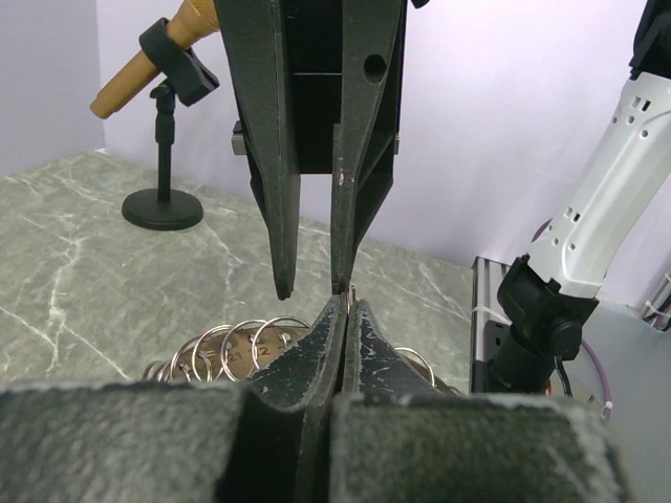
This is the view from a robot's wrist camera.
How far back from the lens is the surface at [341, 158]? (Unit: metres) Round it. 0.16 metres.
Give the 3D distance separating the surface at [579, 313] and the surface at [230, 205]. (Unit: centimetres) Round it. 54 centimetres.
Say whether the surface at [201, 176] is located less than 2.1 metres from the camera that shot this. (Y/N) Y.
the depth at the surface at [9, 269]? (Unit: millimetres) 523 millimetres.
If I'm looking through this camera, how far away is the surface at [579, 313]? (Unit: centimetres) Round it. 42 centimetres.
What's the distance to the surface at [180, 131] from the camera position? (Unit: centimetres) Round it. 81 centimetres.
